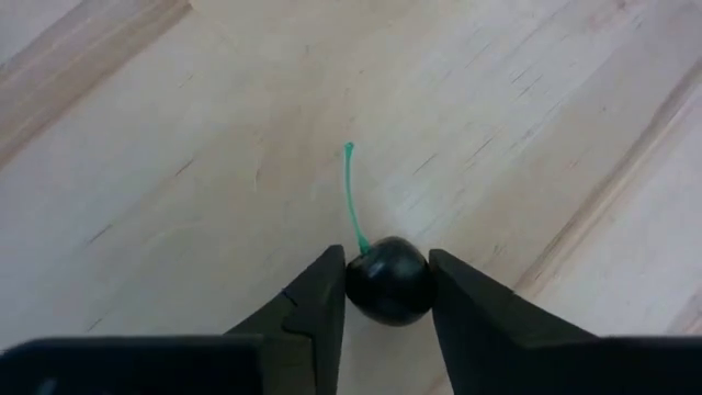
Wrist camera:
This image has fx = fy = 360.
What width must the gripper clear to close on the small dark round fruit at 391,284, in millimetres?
23
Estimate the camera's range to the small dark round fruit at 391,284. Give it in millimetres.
95
